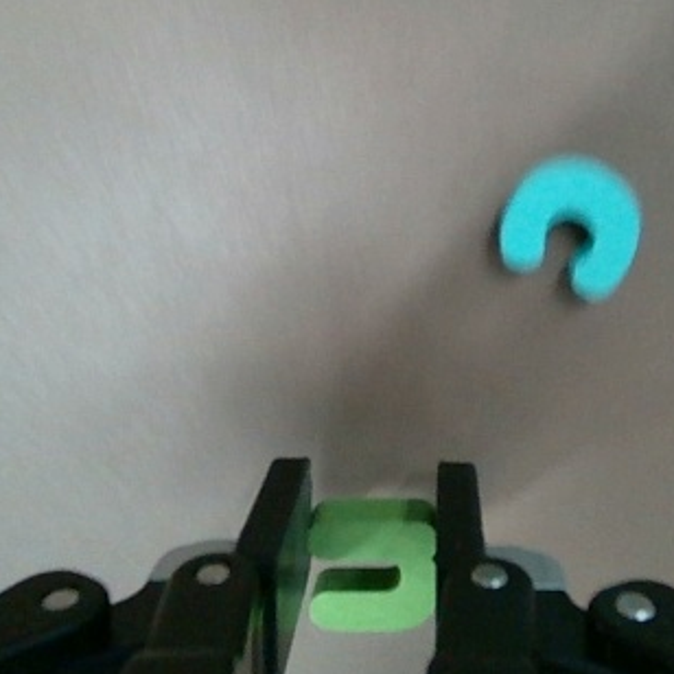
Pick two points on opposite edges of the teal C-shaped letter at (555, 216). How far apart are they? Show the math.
Actual size ≈ 2.5 cm
Opposite edges: (508, 197), (636, 250)
Size in pixels = √((636 - 508)² + (250 - 197)²) = 139 px
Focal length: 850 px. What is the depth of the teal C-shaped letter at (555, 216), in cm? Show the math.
Depth = focal length × actual size / size in pixels = 850 × 2.5 / 139 = 15.3 cm
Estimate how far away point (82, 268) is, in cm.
16.2
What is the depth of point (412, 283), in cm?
16.2
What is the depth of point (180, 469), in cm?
16.9
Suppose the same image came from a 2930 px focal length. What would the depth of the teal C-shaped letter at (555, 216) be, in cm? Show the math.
Depth = focal length × actual size / size in pixels = 2930 × 2.5 / 139 = 52.7 cm
